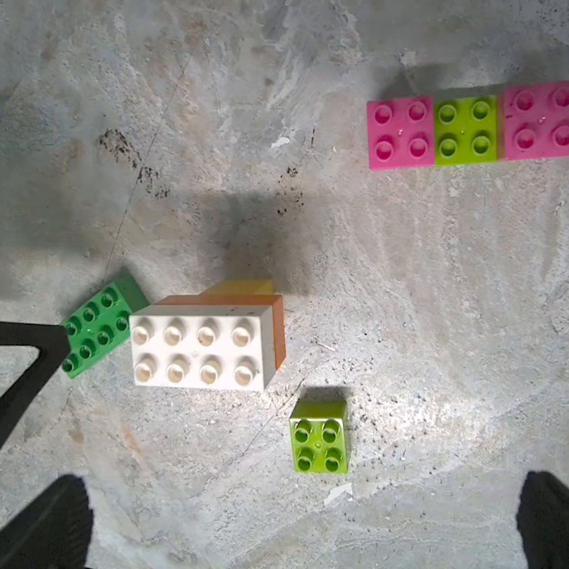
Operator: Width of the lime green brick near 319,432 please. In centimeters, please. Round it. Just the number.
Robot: 3
